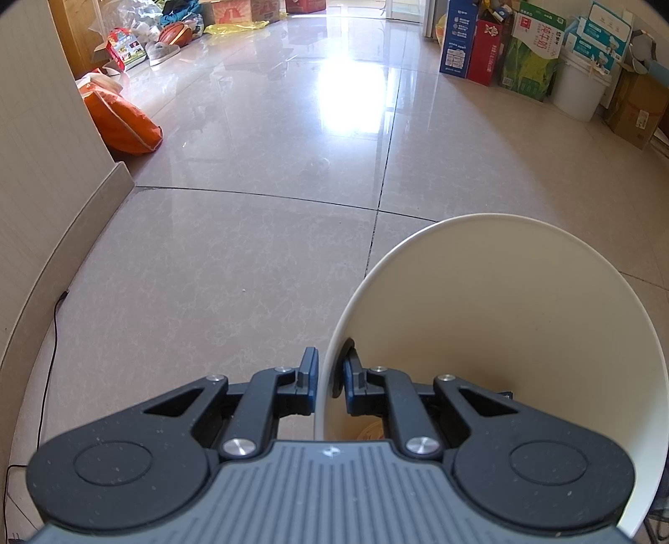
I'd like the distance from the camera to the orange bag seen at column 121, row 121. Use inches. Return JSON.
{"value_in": 19.4}
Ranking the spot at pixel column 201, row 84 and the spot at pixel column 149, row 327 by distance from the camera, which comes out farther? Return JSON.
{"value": "spot at pixel column 201, row 84"}
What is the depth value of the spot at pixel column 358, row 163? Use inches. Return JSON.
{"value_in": 20.9}
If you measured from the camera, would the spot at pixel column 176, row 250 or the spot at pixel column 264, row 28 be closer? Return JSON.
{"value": "spot at pixel column 176, row 250"}
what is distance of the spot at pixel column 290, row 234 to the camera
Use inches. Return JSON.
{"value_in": 17.5}
